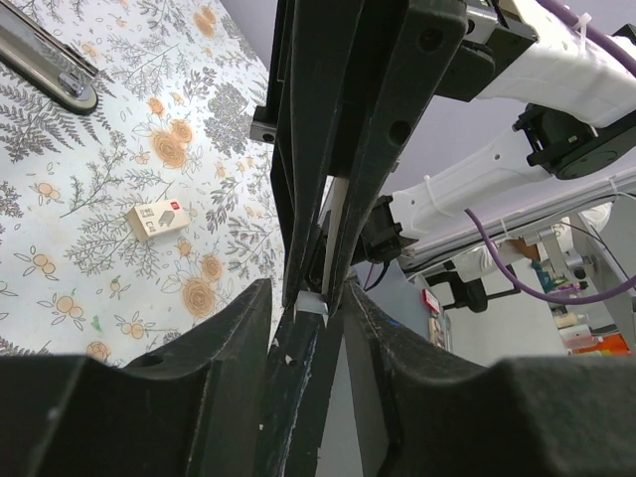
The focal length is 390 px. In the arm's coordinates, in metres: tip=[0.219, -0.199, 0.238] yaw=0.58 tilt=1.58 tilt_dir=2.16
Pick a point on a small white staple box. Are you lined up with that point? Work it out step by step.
Small white staple box: pixel (153, 219)
Where the gripper would land if it went straight down: (44, 402)
Error right in the image ≈ 0.018 m
Error up in the image ≈ 0.168 m
Image right, in the arm's axes = (cos(yaw), sin(yaw)) = (cos(0.58), sin(0.58)) = (0.836, 0.548)
Image up, in the arm's axes = (-sin(yaw), cos(yaw)) = (-0.548, 0.836)
Move = error right × image right + error up × image up = 0.018 × (0.836, 0.548) + 0.168 × (-0.548, 0.836) = (-0.077, 0.150) m
Target = tip + move = (0.219, -0.199) + (-0.077, 0.150) = (0.142, -0.049) m
Distance to move = √((-0.077)² + 0.150²) = 0.169 m
Lined up (within 0.02 m)? 0.169 ≥ 0.02, so no
